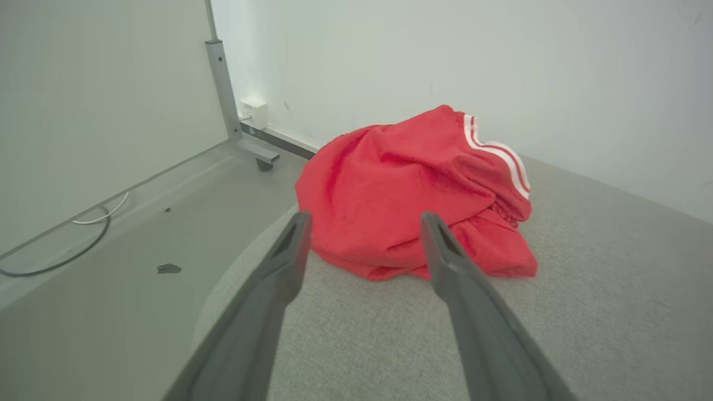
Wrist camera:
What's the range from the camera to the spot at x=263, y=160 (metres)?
~0.864 m
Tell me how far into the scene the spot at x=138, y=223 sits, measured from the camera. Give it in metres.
~0.708 m
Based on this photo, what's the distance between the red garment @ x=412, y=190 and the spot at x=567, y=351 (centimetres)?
~17.7 cm
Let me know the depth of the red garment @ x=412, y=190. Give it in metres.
~0.234 m
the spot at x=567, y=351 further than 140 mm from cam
yes
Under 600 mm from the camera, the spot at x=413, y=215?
yes
